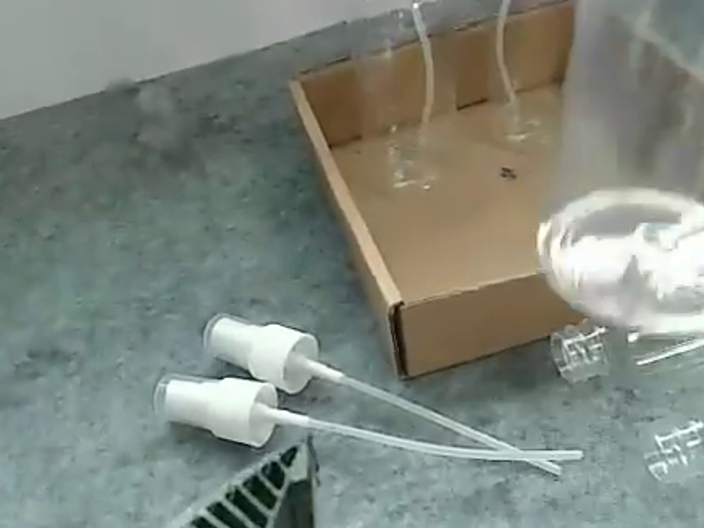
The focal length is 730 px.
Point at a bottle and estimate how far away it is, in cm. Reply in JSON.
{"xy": [406, 86], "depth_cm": 32.0}
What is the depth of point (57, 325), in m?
0.316
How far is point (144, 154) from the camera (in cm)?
38.4
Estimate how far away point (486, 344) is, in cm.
26.1
